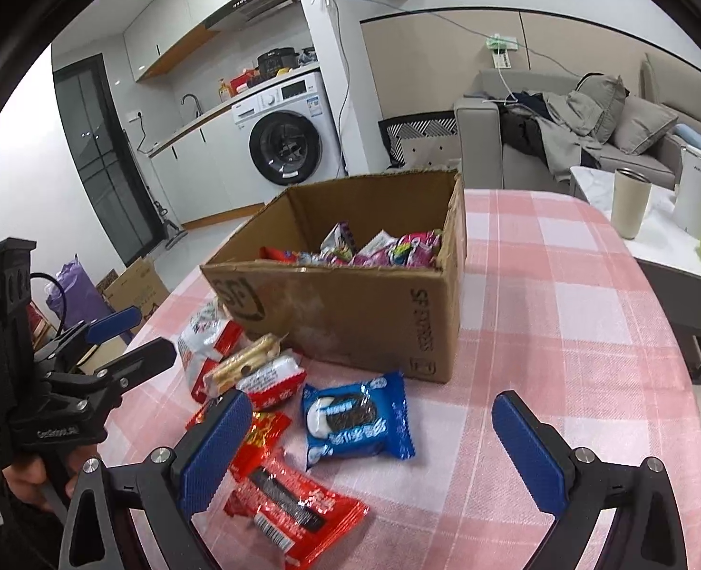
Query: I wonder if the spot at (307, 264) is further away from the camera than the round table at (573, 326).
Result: no
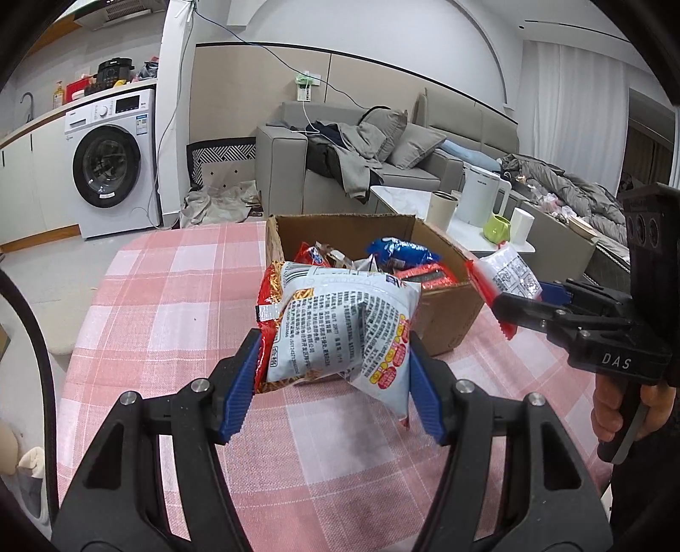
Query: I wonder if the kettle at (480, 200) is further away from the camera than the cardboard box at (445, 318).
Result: yes
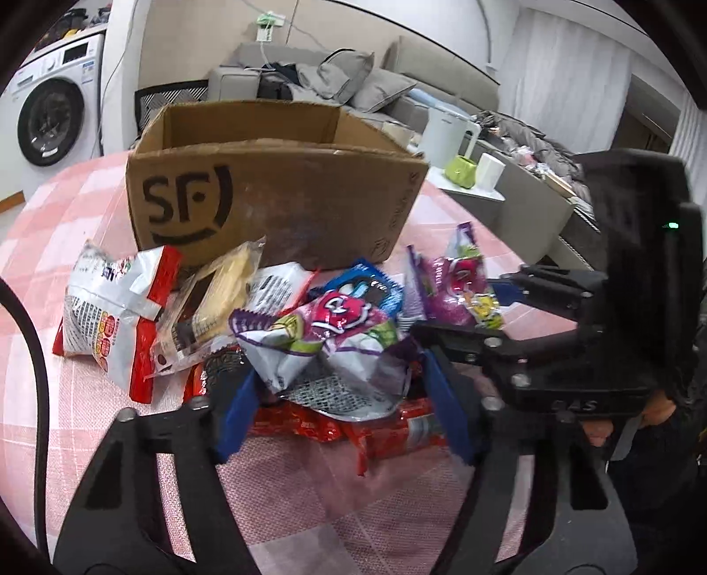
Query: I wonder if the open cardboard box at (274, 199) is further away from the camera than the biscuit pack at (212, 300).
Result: yes
